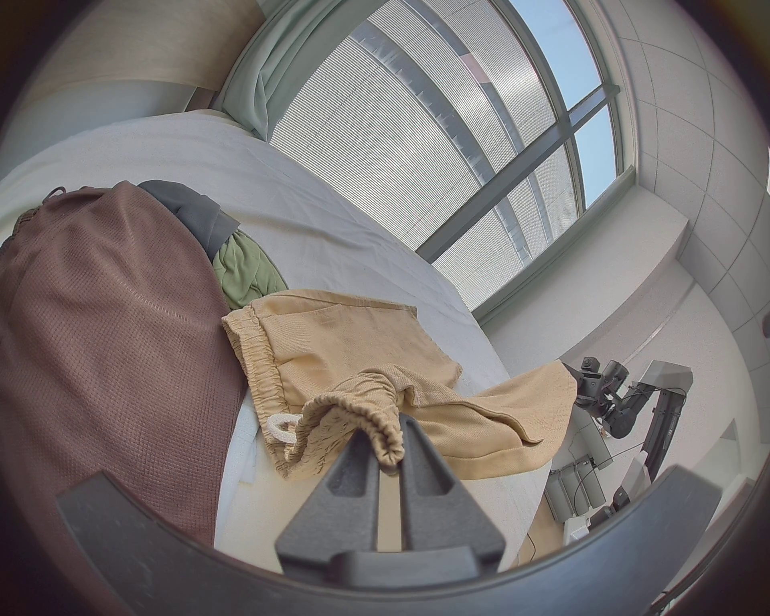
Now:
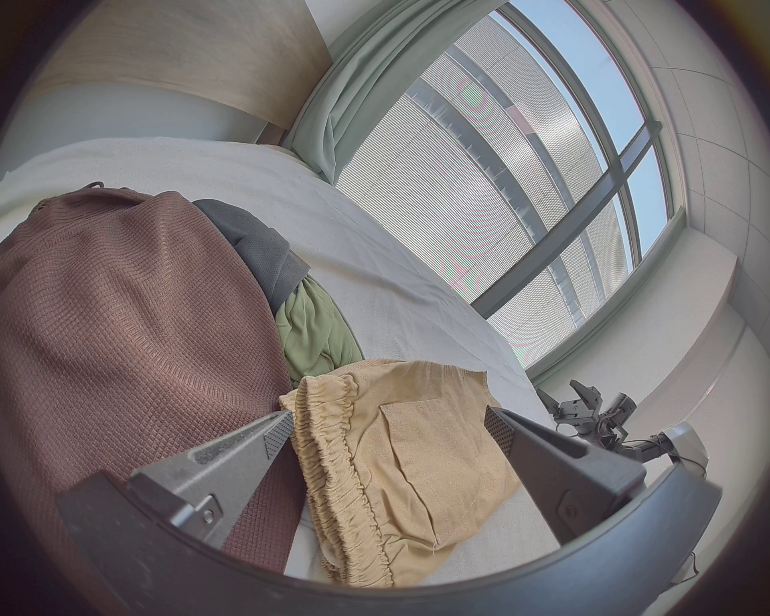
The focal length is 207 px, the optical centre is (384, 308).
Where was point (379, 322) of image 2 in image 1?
[308, 265]
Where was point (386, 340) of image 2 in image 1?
[315, 279]
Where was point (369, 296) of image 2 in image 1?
[299, 244]
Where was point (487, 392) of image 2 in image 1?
[416, 324]
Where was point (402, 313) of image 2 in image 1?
[332, 257]
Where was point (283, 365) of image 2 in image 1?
[222, 297]
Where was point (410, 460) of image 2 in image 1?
[325, 360]
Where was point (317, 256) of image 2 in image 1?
[248, 214]
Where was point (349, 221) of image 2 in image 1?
[283, 177]
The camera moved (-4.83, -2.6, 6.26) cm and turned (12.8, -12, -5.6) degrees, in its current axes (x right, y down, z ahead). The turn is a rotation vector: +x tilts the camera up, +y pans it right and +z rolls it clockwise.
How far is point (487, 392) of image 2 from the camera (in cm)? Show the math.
Same point in image 1: (416, 324)
Lens distortion: too large to triangulate
Depth ≈ 43.7 cm
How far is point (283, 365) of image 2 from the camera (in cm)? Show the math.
Same point in image 1: (222, 297)
Lens distortion: too large to triangulate
Depth ≈ 14.7 cm
